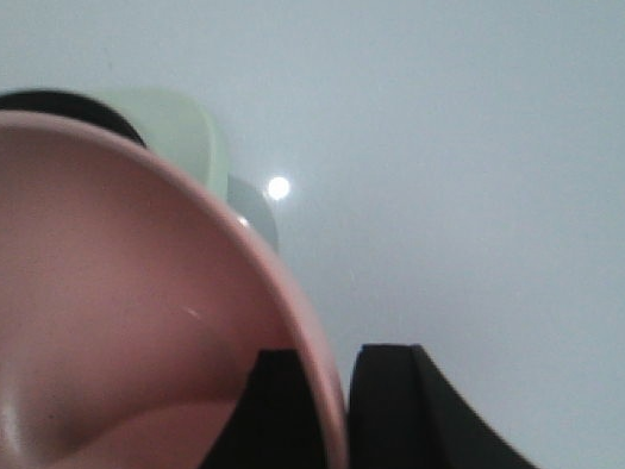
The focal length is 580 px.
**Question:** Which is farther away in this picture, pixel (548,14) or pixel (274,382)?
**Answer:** Pixel (548,14)

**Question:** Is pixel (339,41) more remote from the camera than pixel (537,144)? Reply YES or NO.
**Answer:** YES

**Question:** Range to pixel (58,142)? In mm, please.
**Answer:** 126 mm

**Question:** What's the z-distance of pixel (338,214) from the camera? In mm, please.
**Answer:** 327 mm

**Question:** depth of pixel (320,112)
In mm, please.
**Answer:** 353 mm

